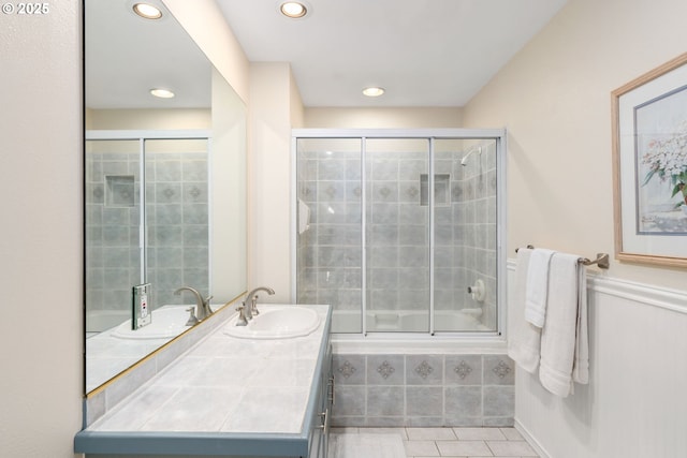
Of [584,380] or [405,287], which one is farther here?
[405,287]

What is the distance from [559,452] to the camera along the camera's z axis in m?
1.82

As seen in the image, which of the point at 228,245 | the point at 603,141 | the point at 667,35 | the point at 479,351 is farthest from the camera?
the point at 479,351

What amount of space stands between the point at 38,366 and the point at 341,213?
2030 mm

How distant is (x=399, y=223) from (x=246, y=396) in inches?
72.7

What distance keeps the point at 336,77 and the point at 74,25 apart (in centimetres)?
198

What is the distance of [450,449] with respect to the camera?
2.04 m

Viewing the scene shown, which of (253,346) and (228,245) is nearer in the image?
(253,346)

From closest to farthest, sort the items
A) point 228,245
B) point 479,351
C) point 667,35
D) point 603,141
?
1. point 667,35
2. point 603,141
3. point 228,245
4. point 479,351

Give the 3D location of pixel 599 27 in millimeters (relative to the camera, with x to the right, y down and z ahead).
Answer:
(1146, -903, 1512)

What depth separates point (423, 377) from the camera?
7.43 ft

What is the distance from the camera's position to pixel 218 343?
1.51 metres

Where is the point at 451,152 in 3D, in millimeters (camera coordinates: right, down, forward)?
(813, -575, 2547)

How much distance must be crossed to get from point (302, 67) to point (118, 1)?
5.05ft

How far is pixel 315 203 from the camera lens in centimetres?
260

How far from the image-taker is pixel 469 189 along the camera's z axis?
101 inches

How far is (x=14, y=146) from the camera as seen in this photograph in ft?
2.20

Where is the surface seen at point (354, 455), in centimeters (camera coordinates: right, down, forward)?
(7, 134, 201)

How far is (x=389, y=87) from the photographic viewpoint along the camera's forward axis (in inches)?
110

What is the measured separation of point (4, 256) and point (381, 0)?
5.98 feet

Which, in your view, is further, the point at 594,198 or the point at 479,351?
the point at 479,351

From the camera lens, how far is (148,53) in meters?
1.20

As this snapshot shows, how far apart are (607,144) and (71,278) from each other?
1991 millimetres
